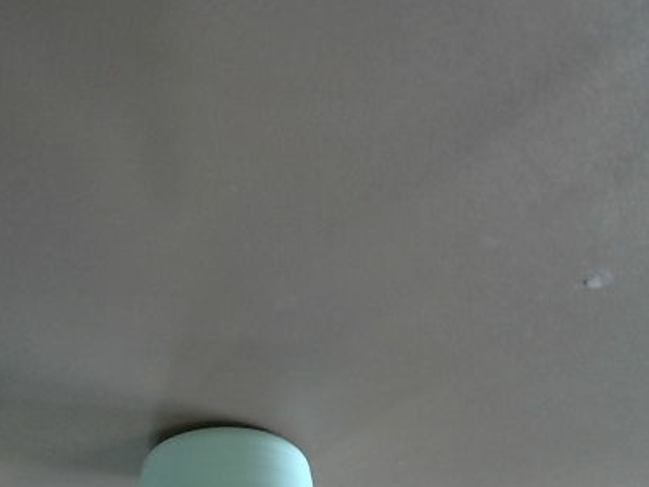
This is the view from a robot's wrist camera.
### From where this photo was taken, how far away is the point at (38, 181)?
It's 15.4 centimeters away.

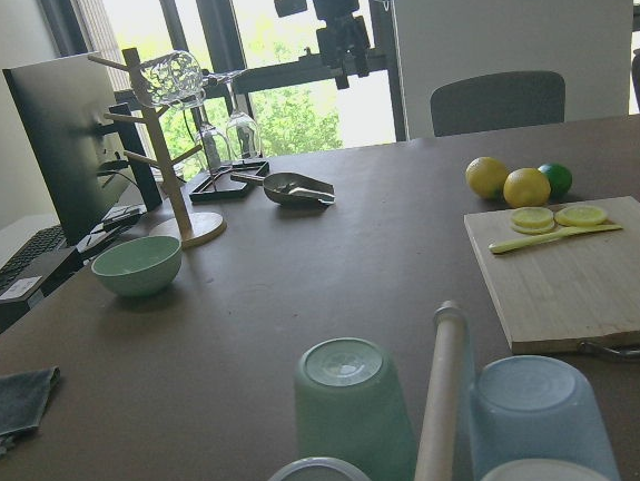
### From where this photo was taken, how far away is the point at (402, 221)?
It's 86.2 centimeters away.

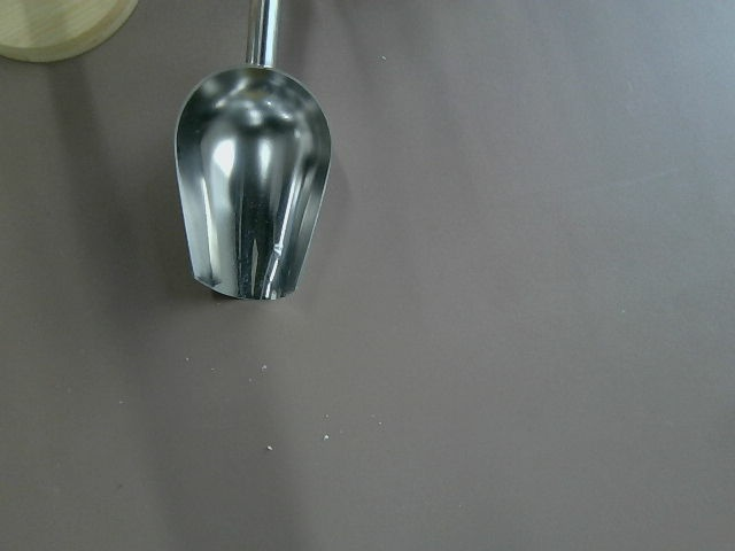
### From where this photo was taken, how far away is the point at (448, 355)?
It's 36.8 centimeters away.

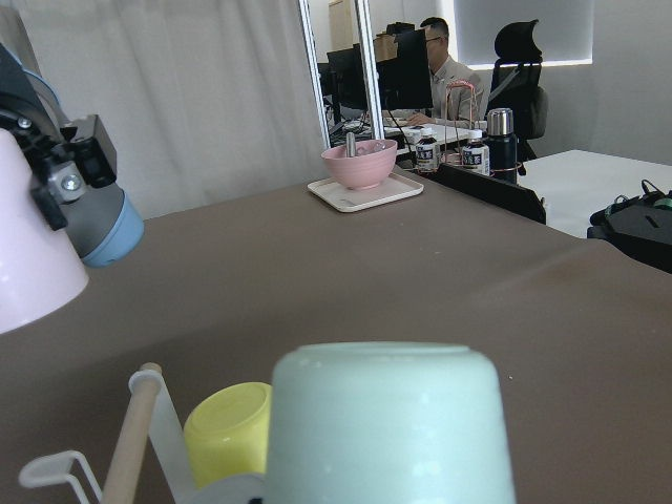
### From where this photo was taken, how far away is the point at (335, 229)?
It's 100.6 centimeters away.

